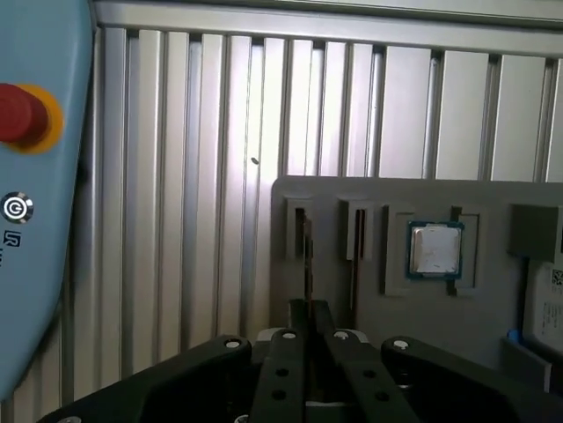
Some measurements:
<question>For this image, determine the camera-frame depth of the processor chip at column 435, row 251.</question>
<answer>Around 22.0 cm</answer>
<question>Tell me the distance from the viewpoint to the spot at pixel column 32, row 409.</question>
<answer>Around 23.5 cm</answer>
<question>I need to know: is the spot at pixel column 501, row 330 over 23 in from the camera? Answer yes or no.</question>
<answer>No</answer>
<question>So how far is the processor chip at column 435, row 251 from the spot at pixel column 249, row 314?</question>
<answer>Around 12.9 cm</answer>
